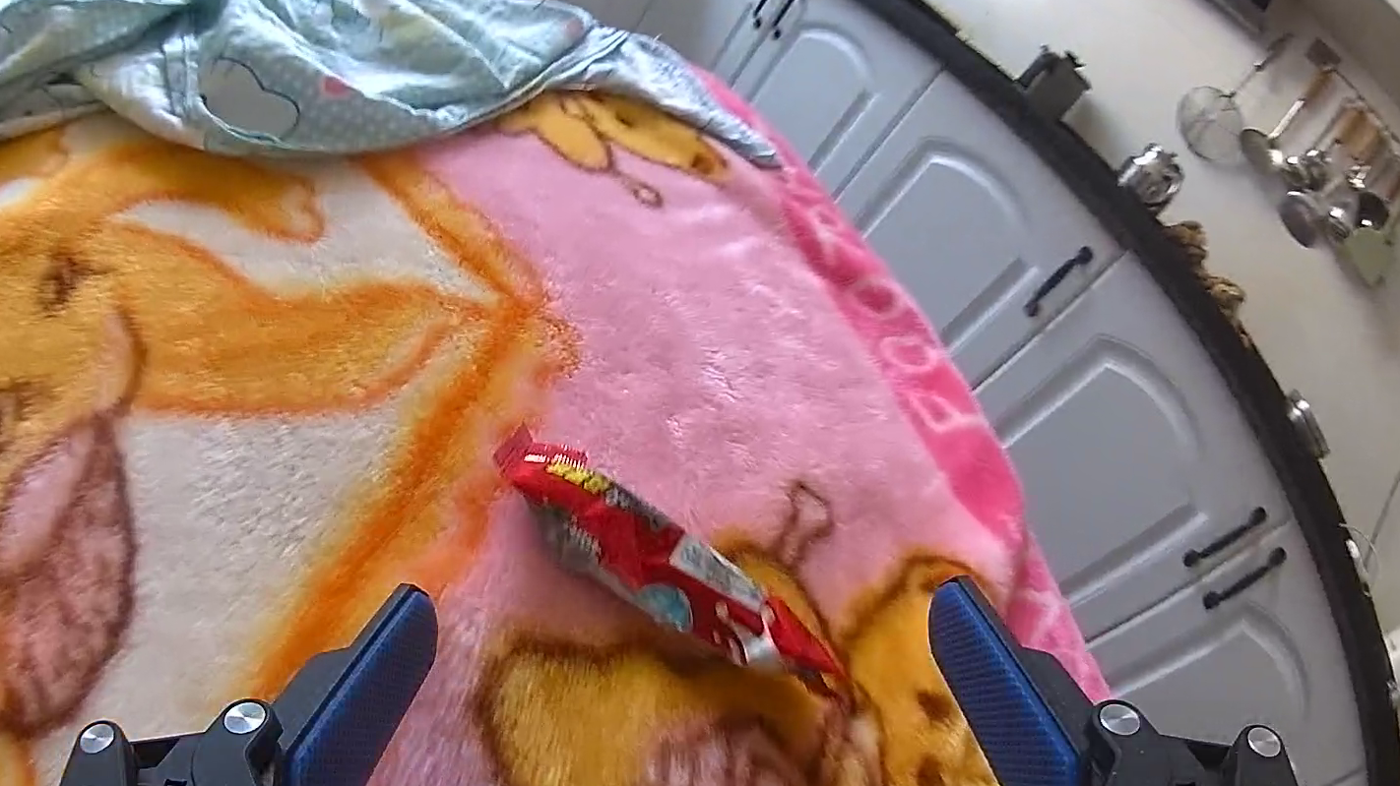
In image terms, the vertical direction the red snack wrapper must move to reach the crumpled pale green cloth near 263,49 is up.
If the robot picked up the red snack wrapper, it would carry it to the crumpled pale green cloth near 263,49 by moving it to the left in the frame.
